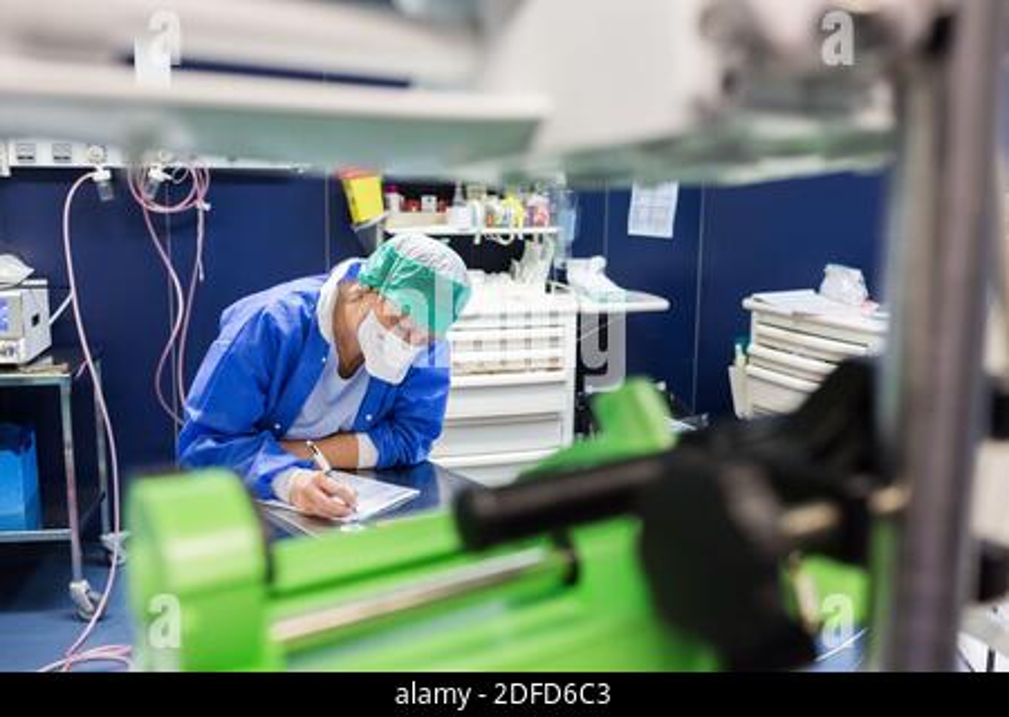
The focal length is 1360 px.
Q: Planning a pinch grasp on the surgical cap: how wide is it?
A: About 0.23 m.
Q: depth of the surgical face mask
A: About 3.06 m.
